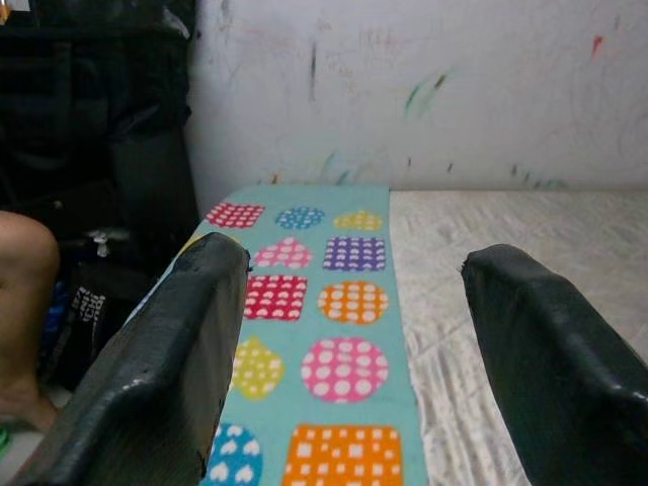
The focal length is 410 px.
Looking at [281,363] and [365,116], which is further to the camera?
[365,116]

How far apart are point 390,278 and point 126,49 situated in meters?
0.709

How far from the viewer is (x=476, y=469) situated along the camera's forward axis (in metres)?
0.466

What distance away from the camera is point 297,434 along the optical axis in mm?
516

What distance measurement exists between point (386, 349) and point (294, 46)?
86.5 centimetres

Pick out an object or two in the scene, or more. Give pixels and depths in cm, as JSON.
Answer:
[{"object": "scuffed white wall", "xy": [405, 91], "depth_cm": 115.4}]

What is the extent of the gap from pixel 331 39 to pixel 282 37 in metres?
0.131

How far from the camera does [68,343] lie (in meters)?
1.029

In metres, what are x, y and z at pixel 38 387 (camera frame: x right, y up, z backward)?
(-0.659, -0.342, -0.965)

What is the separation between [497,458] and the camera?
477 millimetres

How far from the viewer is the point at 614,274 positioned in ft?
2.639

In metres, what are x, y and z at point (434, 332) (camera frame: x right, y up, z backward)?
(0.181, -0.151, -0.675)

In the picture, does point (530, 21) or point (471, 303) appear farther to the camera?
point (530, 21)

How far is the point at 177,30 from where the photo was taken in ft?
3.375

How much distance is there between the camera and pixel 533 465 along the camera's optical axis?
7.3cm

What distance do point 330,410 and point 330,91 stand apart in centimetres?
89.4

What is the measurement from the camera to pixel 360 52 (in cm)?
112.0
